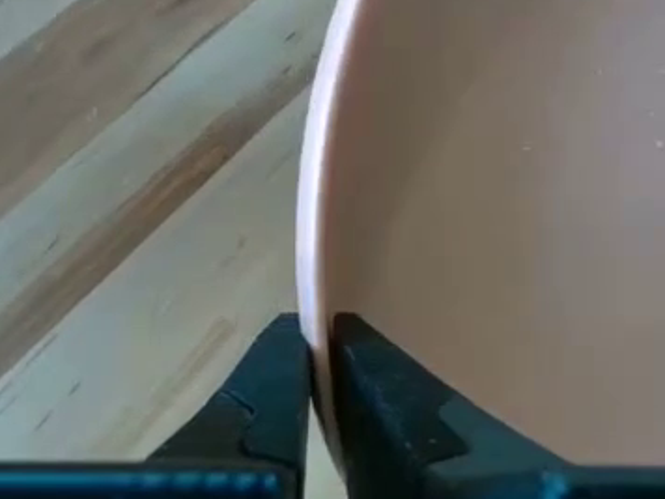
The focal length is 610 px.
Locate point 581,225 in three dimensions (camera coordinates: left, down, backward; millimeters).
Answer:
(-53, -5, -136)

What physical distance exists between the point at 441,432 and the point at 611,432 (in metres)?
0.10

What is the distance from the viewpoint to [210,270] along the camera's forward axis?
258 mm

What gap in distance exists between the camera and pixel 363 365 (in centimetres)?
8.5

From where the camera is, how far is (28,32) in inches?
8.57

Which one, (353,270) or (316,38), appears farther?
(316,38)

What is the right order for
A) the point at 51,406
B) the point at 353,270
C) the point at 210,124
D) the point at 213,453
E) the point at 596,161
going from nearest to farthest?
the point at 213,453 → the point at 353,270 → the point at 596,161 → the point at 51,406 → the point at 210,124

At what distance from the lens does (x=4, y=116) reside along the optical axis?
0.706 feet

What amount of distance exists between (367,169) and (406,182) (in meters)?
0.01

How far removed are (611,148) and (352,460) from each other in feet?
0.29

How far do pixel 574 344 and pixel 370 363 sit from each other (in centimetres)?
7.5

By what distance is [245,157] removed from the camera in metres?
0.26

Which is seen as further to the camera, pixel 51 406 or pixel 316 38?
pixel 316 38

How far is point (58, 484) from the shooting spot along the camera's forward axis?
0.110 ft

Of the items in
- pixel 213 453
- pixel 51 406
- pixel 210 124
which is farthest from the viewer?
pixel 210 124

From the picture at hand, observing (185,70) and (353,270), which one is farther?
(185,70)

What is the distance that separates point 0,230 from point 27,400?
0.218 feet

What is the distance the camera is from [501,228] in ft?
0.42

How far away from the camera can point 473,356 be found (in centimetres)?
13.1

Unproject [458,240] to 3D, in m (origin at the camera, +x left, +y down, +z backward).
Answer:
(-0.025, -0.002, -0.125)

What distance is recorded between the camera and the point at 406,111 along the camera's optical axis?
11.0 centimetres

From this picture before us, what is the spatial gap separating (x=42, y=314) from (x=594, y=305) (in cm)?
19.1

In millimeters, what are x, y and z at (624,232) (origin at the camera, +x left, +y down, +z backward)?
(-64, -4, -140)
